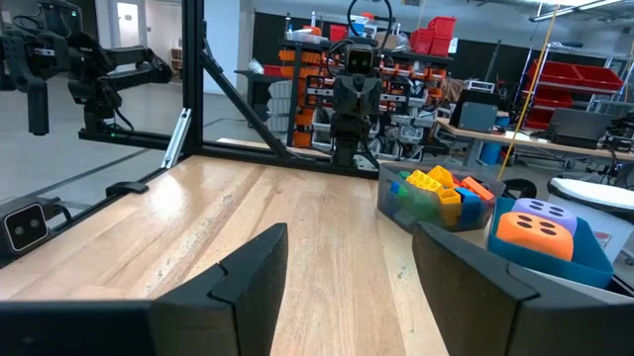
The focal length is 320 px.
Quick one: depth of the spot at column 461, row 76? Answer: 4.57 meters
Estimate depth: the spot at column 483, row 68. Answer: 4.51 meters
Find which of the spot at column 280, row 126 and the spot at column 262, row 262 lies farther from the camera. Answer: The spot at column 280, row 126
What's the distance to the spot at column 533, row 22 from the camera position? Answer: 4.42 meters
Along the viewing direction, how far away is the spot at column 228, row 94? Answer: 0.71 meters
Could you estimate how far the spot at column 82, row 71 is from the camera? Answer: 0.68 meters
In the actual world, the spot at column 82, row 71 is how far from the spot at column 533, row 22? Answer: 5.47 meters
